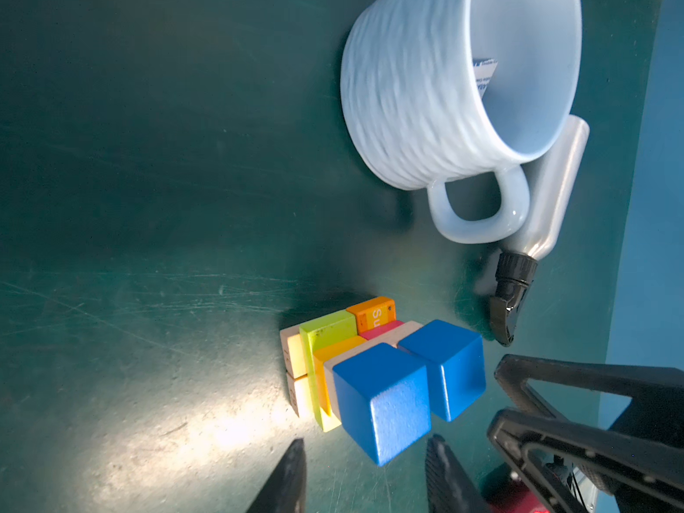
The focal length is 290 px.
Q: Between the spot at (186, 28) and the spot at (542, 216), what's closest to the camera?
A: spot at (186, 28)
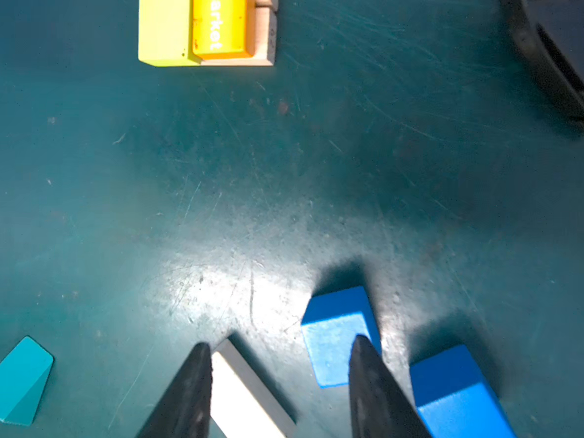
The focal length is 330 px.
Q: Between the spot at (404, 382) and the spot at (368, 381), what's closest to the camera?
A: spot at (368, 381)
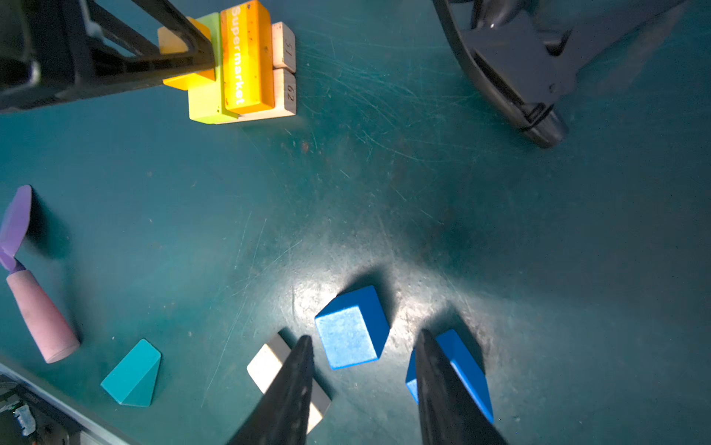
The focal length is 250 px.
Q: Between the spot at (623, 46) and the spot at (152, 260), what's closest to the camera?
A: spot at (623, 46)
